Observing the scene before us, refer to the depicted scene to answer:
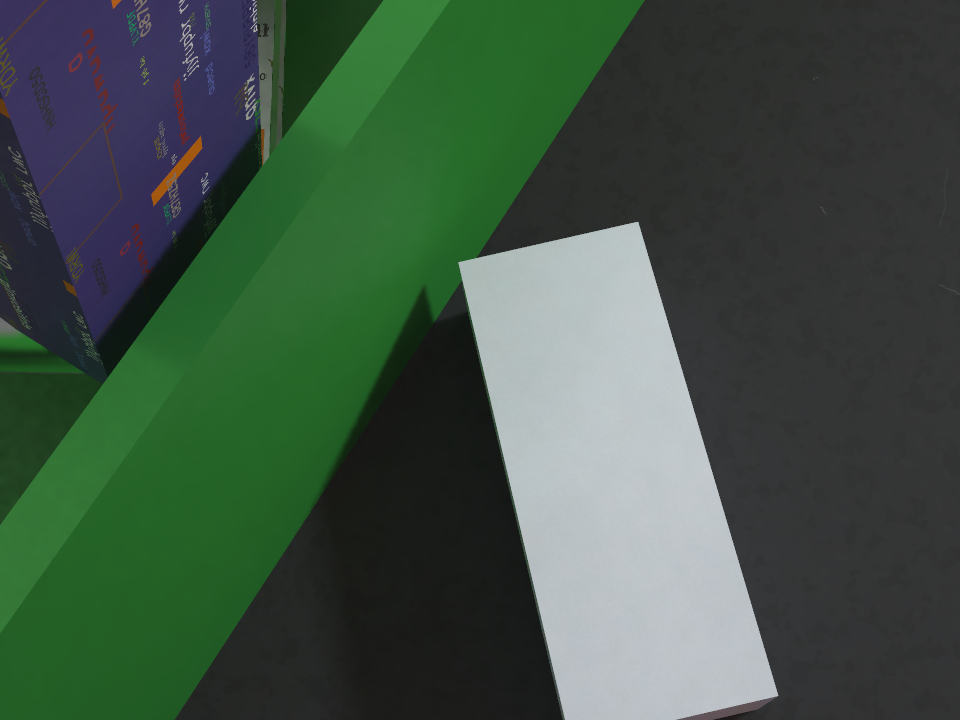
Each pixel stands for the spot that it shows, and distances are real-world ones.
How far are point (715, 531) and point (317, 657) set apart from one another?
0.114 m

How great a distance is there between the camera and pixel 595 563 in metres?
0.310

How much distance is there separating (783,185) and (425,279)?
117mm

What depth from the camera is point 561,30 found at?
34.7 centimetres

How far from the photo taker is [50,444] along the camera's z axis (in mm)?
364

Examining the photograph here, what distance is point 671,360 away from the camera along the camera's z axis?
1.074 ft

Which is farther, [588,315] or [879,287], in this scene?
[879,287]

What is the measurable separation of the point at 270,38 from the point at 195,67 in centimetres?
17.2

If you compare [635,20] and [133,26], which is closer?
[133,26]

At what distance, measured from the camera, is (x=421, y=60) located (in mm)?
271

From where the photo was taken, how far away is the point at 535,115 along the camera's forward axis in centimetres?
36.3

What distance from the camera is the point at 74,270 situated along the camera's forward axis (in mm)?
227

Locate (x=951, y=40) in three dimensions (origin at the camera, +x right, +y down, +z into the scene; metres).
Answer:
(0.149, -0.101, 0.395)

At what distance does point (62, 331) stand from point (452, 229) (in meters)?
0.119

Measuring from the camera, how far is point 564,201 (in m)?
0.384

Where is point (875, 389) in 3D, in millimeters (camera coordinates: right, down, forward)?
(113, 8, 357)
